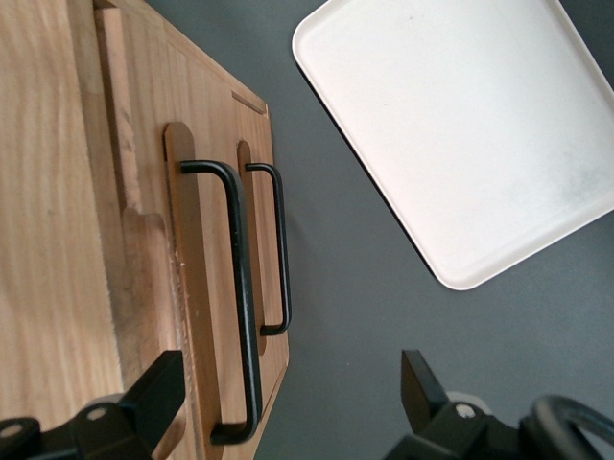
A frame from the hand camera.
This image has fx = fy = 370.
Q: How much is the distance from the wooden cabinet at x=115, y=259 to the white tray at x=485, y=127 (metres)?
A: About 0.419 m
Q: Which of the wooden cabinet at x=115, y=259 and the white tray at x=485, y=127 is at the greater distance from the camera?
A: The white tray
